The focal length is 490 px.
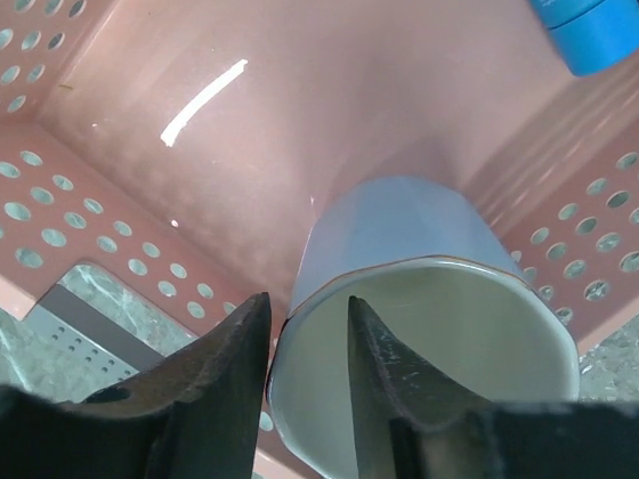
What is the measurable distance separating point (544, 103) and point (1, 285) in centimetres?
21.6

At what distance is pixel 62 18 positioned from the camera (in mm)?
173

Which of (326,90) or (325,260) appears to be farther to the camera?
(326,90)

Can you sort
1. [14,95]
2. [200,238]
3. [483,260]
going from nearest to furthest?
[483,260], [14,95], [200,238]

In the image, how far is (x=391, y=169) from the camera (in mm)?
222

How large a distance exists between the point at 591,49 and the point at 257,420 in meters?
0.170

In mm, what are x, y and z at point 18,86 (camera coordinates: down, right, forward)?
(-56, -110, 182)

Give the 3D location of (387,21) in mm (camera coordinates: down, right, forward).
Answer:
(-88, 27, 199)

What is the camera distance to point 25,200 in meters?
0.182

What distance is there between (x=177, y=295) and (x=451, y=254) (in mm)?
129

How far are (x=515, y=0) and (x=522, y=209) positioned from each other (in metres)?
0.089

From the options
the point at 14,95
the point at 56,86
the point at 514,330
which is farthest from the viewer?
the point at 56,86

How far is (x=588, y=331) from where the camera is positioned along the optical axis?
0.161 metres

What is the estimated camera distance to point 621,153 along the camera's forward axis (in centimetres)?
20.3

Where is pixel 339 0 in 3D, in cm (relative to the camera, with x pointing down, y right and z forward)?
(-9.5, 0.8, 19.7)

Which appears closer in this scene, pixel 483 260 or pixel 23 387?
pixel 483 260

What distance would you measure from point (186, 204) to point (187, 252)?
0.074 ft

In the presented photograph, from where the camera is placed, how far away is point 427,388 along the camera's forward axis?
0.079 meters

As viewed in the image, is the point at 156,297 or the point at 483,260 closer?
the point at 483,260

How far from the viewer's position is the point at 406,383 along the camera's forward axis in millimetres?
82

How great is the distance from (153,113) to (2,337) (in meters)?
0.151

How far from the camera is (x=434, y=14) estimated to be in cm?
19.8

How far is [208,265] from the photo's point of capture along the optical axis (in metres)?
0.237
